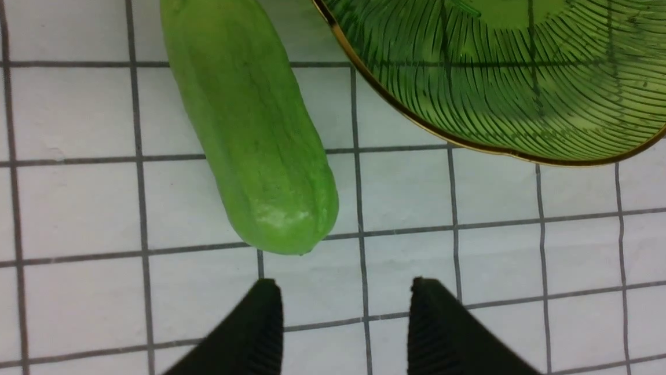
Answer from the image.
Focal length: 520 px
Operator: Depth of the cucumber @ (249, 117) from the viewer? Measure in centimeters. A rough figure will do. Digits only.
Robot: 19
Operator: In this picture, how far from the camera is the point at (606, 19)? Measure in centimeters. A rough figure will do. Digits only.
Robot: 28
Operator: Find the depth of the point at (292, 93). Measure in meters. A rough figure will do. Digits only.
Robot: 0.20
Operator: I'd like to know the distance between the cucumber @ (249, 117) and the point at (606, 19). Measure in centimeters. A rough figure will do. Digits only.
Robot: 21
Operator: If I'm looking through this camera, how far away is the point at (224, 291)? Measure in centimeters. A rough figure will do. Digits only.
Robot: 23
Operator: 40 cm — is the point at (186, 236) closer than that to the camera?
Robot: Yes
